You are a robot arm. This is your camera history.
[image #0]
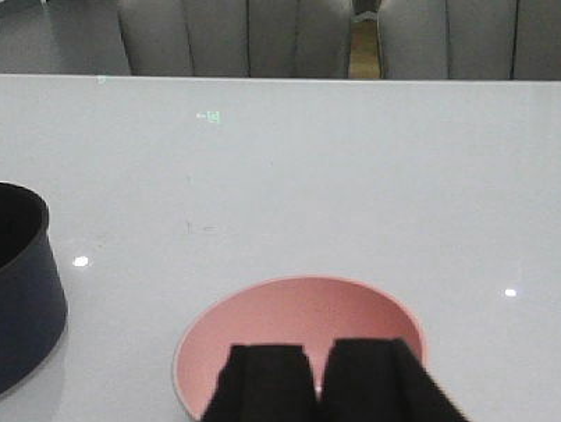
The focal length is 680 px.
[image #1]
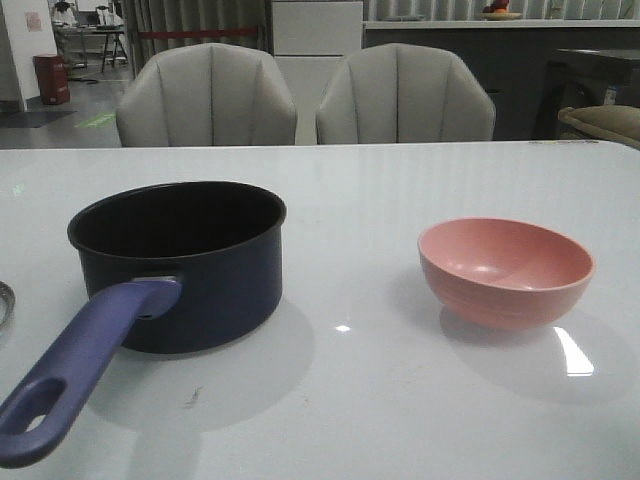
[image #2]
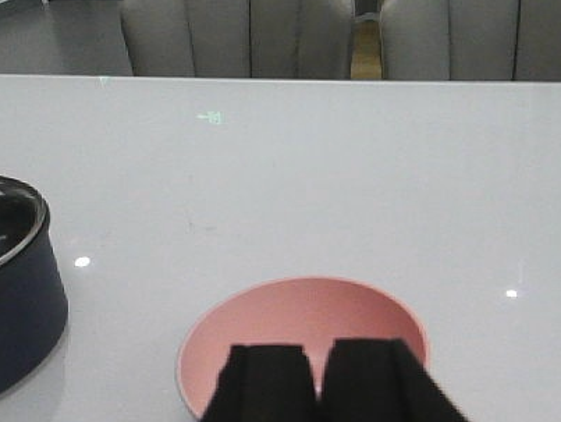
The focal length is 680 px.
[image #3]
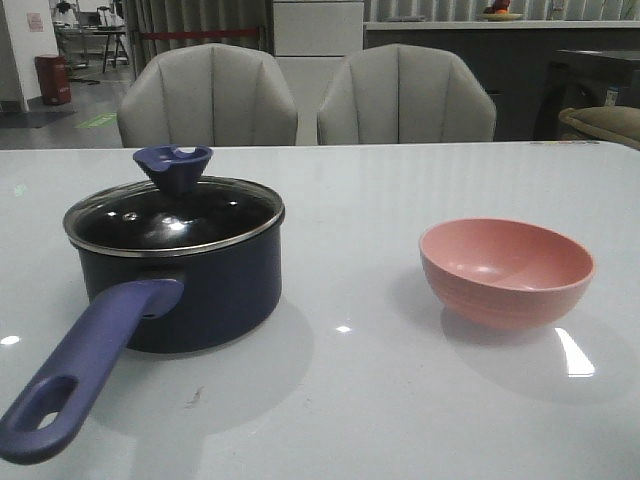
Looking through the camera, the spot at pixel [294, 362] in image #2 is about 0.110 m away.
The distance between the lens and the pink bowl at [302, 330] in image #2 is 0.431 m.
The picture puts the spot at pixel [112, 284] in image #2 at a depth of 0.547 m.
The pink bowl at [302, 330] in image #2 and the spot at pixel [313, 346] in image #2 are 0.012 m apart.
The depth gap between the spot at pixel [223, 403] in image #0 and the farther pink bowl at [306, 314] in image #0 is 0.332 m.
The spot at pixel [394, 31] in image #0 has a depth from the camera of 1.187 m.
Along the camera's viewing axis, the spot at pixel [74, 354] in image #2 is 0.478 m out.
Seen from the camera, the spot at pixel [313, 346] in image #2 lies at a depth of 0.432 m.
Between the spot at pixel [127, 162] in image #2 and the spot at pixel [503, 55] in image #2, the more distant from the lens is the spot at pixel [503, 55] in image #2.
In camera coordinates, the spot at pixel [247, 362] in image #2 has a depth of 0.109 m.
